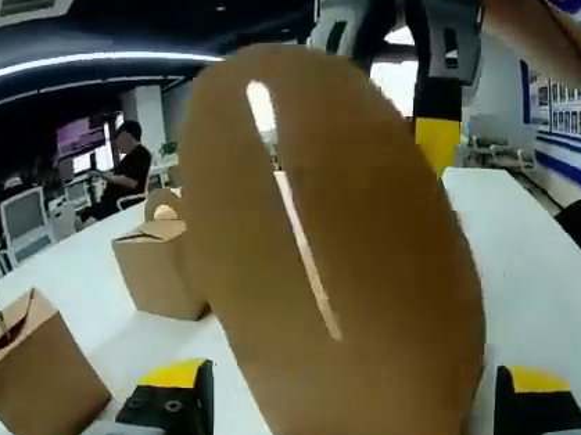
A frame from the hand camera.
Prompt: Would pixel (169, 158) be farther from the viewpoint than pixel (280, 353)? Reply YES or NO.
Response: YES

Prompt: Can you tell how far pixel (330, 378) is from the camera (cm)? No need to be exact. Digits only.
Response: 10

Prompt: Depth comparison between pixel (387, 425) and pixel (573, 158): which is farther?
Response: pixel (573, 158)

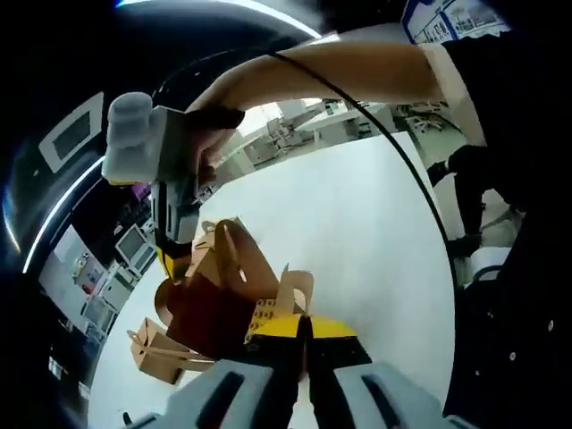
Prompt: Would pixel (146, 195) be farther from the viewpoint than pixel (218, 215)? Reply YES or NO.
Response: YES

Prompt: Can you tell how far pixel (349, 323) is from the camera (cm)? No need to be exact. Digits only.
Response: 21

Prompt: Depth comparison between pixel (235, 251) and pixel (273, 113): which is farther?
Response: pixel (273, 113)

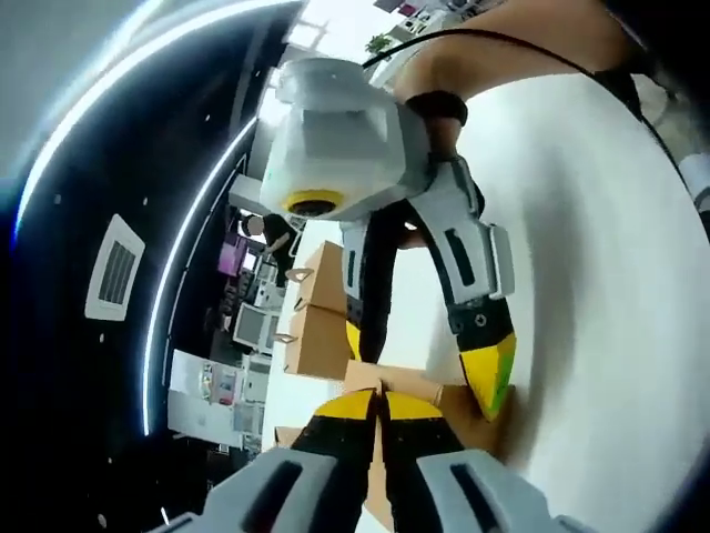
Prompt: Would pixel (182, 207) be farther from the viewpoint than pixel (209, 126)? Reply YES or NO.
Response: YES

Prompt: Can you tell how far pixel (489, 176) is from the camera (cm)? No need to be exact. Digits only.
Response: 20

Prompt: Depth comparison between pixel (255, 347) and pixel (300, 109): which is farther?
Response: pixel (255, 347)

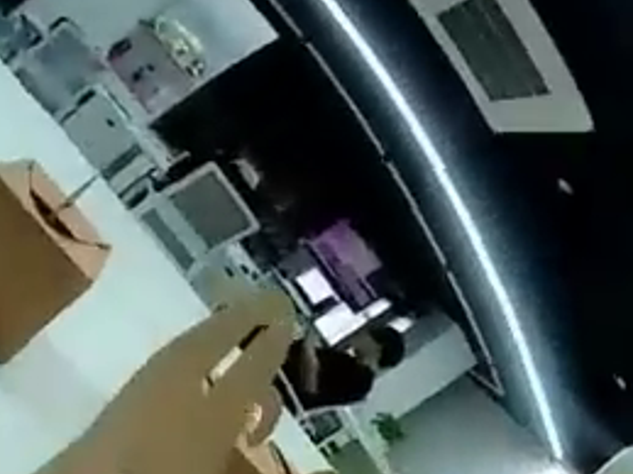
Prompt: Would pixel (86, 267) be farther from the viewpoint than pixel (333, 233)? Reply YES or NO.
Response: NO

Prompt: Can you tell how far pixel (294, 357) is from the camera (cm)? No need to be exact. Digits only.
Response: 253

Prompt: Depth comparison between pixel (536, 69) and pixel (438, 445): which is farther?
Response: pixel (438, 445)

